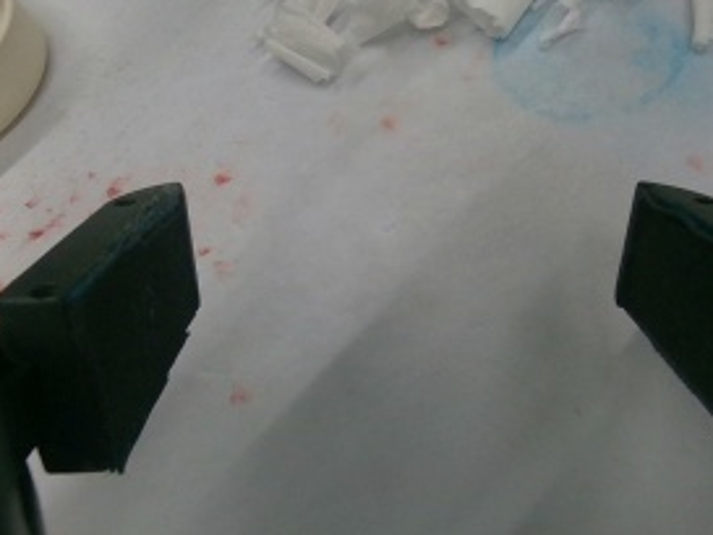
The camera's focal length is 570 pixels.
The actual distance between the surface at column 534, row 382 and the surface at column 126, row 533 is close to 9 cm.
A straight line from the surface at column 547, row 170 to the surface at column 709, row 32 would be 5 cm long.
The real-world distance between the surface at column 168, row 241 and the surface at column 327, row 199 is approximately 6 cm.
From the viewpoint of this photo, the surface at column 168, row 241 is 8 cm away.
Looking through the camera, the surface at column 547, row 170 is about 13 cm away.
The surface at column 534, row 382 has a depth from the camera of 11 cm.
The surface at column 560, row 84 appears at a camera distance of 14 cm.
